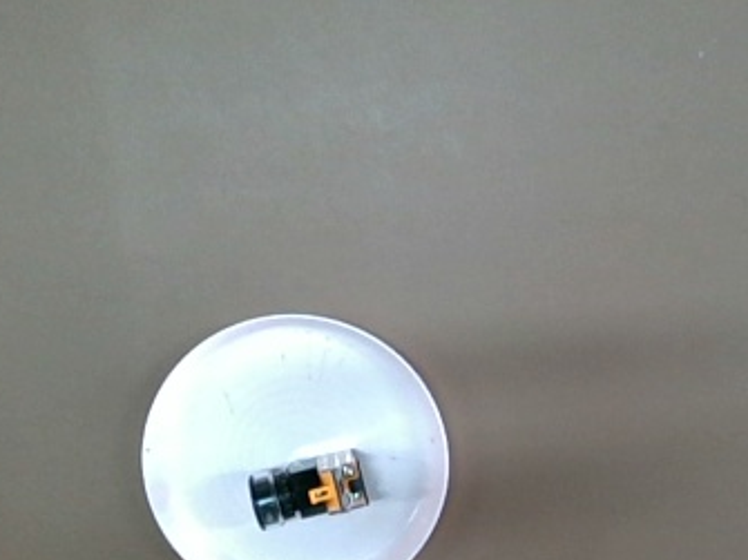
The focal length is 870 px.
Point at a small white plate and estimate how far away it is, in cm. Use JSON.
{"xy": [275, 391], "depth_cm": 53.1}
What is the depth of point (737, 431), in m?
0.548
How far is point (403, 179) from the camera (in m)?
0.511
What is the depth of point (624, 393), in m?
0.541
